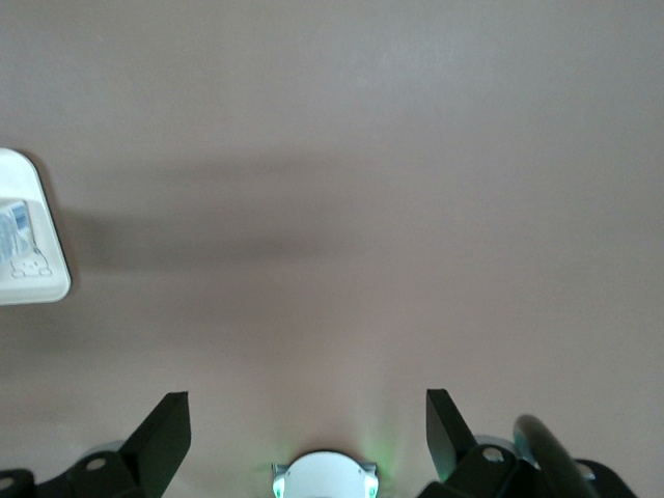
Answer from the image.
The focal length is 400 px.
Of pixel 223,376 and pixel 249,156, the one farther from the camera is pixel 223,376.
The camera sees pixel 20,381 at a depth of 65 cm.
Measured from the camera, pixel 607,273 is 58 cm away.
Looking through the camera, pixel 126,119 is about 51 cm away.
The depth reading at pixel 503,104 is 50 cm.
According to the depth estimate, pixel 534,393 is 65 cm from the camera.
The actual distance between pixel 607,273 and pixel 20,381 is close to 93 cm.
